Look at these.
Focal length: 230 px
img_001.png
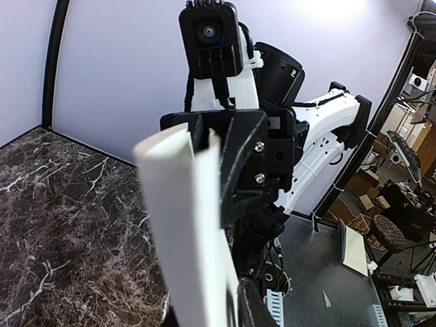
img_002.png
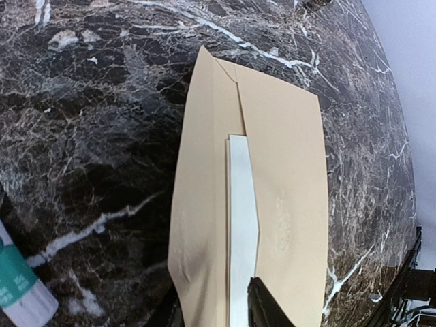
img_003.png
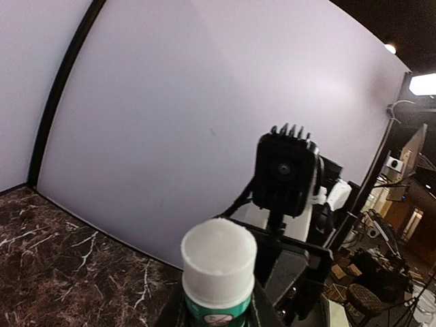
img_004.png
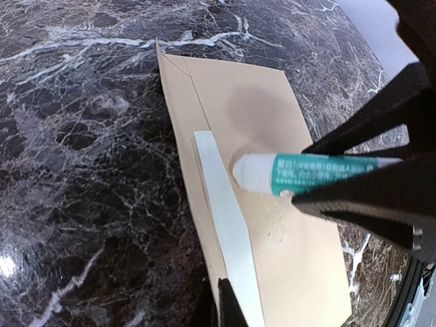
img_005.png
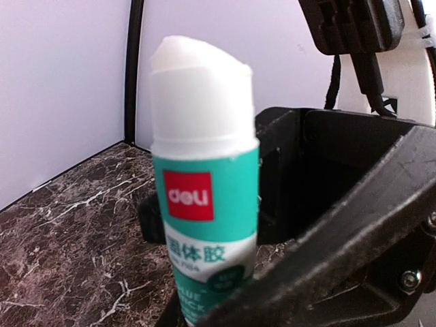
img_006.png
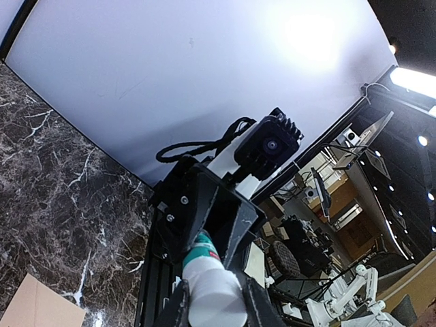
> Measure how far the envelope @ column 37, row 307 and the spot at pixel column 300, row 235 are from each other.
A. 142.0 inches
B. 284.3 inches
A.
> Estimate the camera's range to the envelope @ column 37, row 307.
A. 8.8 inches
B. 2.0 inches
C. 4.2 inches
A.
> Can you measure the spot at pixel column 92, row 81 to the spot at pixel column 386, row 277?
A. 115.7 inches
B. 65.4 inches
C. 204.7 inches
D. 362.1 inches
A.
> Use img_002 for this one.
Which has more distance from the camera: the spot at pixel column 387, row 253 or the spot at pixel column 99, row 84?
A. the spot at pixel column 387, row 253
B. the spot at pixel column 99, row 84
A.
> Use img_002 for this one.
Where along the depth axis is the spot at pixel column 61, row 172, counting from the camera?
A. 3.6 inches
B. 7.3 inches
A.
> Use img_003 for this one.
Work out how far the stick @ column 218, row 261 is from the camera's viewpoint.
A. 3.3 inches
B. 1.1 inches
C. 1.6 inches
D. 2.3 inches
D.
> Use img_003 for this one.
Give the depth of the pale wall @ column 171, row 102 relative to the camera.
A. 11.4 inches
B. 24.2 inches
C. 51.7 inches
B.
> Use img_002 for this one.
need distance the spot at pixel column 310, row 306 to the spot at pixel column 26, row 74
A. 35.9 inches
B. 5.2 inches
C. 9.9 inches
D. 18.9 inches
C.
